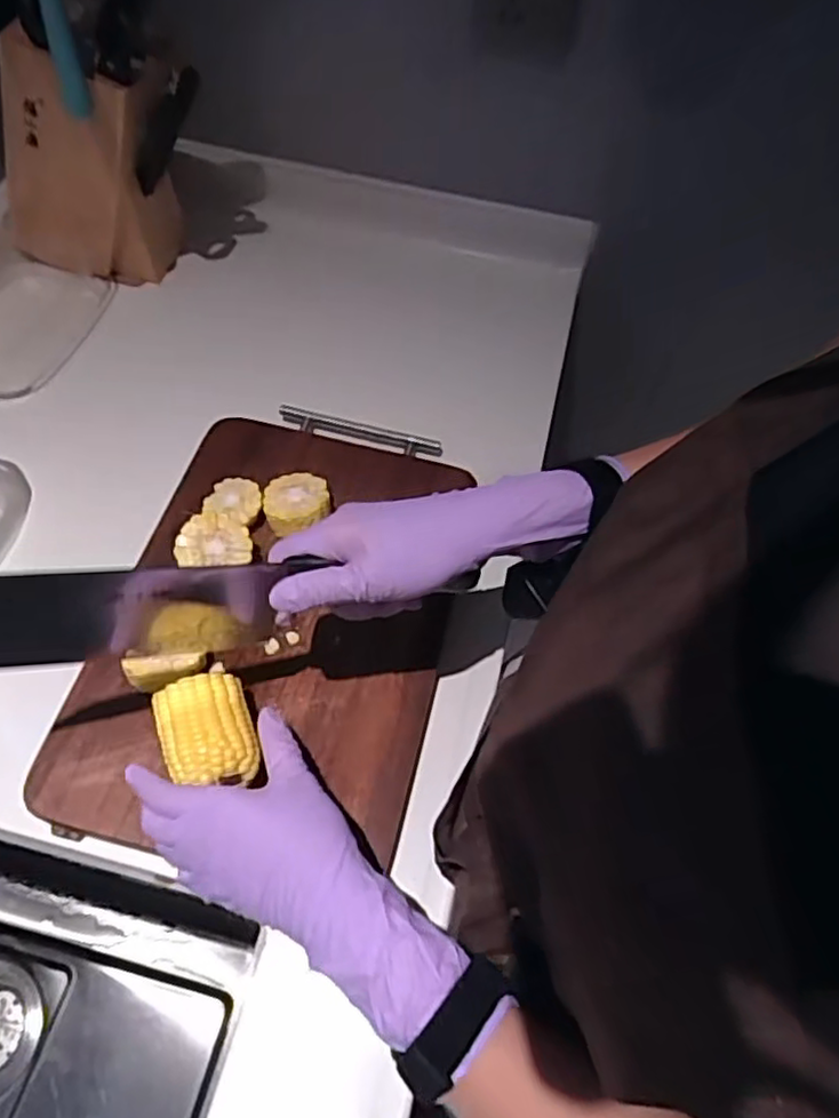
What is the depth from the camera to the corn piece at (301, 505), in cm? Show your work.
Opposite edges: (262, 505), (331, 505)
Actual span across the line of sight ≈ 5.4 cm
Span in pixels = 331 − 262 = 69 px
Focal length ≈ 730 px
Depth = focal length × actual span ÷ span in pixels = 730 × 5.4 ÷ 69 = 57.1 cm
